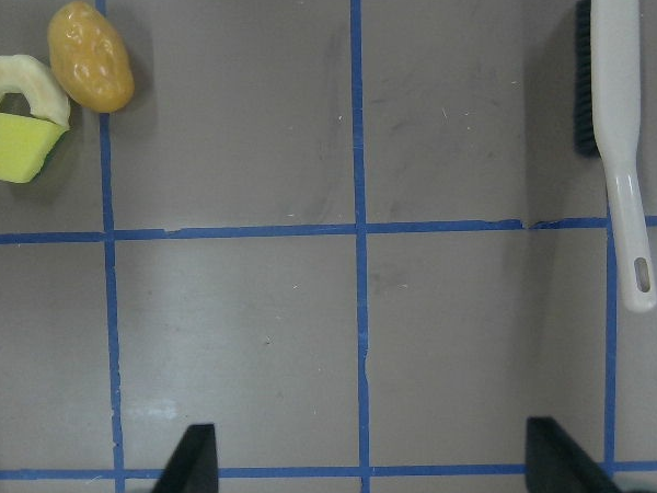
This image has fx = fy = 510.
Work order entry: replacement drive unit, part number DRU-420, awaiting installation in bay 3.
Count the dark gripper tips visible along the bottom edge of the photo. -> Two
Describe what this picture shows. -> A gray surface marked with a grid of blue lines holds a white-handled brush on the right and a few yellowish objects at the upper left, with dark gripper tips at the bottom edge.
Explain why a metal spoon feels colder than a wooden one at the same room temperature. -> Metal conducts heat away from your hand faster than wood does.
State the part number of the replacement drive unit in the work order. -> DRU-420
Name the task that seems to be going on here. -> Probably picking up objects
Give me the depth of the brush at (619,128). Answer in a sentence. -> That's 16.6 inches.
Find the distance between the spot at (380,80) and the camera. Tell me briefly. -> Approximately 18.8 inches.
